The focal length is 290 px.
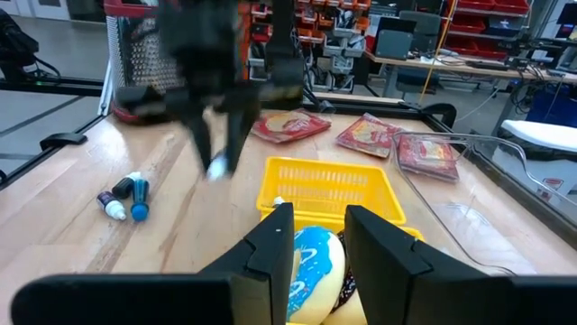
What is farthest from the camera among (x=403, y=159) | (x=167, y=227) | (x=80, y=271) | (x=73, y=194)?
(x=403, y=159)

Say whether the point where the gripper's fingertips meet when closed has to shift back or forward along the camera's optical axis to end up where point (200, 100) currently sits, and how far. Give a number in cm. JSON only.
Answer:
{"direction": "forward", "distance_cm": 16.7}

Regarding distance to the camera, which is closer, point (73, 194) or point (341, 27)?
point (73, 194)

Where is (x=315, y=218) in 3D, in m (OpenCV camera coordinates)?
(0.024, 0.050, 0.284)

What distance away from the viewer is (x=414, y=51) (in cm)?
229.9

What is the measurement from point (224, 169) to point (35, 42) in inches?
27.49

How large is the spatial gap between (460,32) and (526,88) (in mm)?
1320

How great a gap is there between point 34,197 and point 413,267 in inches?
17.41

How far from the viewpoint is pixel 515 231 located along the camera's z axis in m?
0.389

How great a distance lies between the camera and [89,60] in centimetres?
336.1

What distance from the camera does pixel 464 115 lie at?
3282 millimetres

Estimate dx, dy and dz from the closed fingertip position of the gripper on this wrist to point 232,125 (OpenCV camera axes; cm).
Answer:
(-6.4, -5.5, 15.9)

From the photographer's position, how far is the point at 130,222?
331 mm

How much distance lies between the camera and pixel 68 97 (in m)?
2.714

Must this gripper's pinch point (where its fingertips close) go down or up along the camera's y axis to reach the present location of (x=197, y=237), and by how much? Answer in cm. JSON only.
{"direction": "down", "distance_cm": 6.1}

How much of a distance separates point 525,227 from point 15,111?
3.224 meters

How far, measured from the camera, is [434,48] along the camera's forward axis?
7.895ft

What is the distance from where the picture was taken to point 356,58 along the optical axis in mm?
2138

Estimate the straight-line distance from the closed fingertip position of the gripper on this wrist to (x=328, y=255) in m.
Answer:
0.118

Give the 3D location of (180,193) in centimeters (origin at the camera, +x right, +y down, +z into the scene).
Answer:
(-14.4, 3.7, 38.7)

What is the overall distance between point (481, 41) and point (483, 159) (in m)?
3.799

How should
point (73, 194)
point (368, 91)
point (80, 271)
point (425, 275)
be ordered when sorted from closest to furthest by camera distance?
point (425, 275), point (80, 271), point (73, 194), point (368, 91)

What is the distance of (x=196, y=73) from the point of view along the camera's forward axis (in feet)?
0.879

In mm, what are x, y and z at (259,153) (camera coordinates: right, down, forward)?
(-53, -20, 502)

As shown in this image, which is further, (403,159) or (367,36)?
(367,36)

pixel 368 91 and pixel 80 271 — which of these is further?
pixel 368 91

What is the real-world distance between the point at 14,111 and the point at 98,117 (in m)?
2.577
